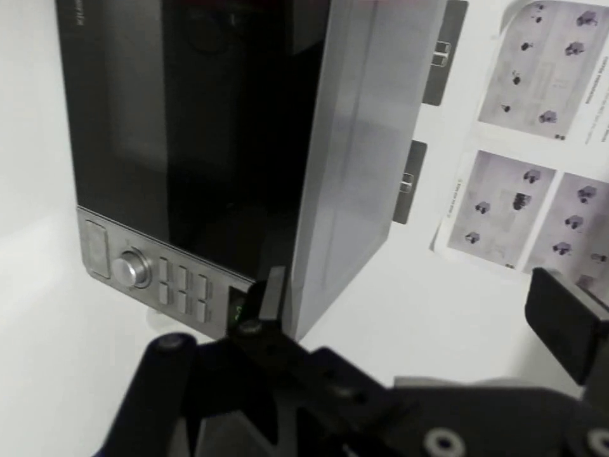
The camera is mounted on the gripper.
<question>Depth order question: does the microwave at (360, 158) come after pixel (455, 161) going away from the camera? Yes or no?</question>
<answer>no</answer>
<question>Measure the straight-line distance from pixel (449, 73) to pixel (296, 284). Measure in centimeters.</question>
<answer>47.3</answer>
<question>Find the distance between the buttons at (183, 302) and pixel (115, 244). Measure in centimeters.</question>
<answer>8.4</answer>
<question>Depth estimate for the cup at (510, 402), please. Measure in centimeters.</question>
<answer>no cup visible</answer>
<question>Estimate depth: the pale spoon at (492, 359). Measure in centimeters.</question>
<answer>not in this picture</answer>
